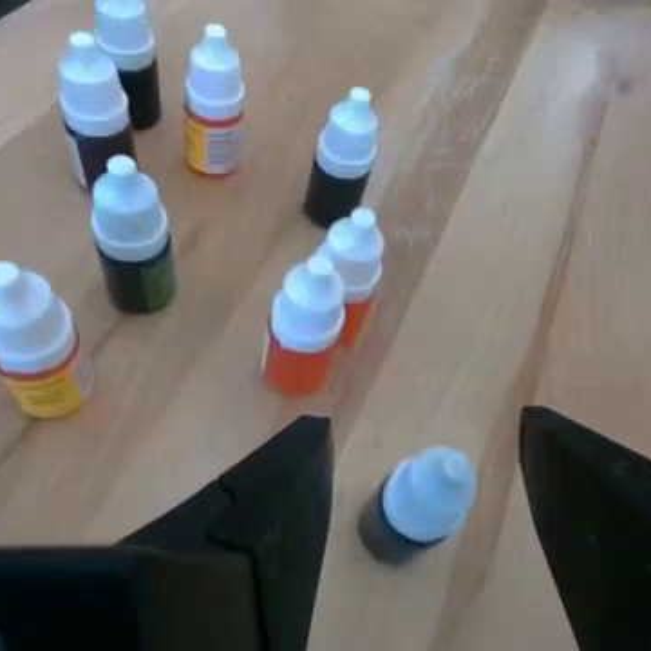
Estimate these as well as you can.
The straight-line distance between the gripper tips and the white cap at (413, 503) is 2.0cm.
